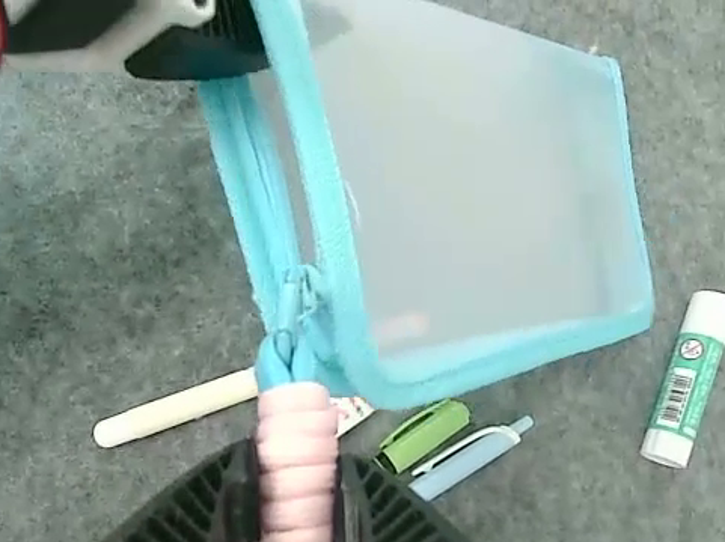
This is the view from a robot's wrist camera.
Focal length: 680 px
Input: What is the length of the glue stick at <710, 315> at its widest or tallest, whichever is longer?
Output: 8.3 cm
